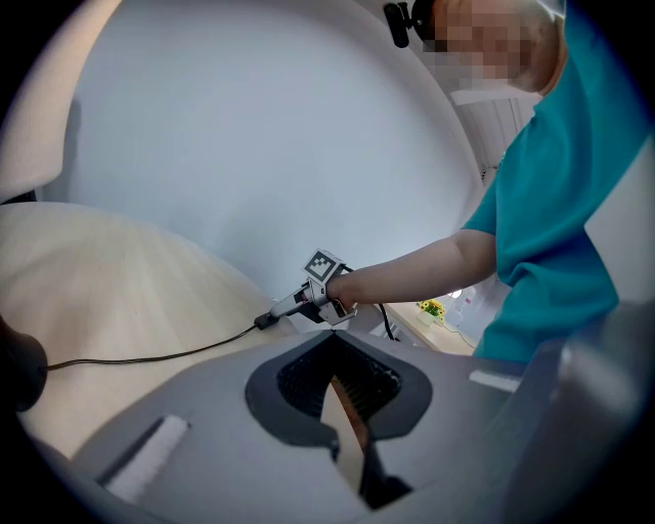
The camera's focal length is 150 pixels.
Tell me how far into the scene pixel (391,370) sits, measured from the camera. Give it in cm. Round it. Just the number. 5
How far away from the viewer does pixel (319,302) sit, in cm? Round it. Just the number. 31
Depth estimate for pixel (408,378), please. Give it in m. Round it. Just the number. 0.05
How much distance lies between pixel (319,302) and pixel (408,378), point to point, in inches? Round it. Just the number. 11
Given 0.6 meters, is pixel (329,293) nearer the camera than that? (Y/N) Y.
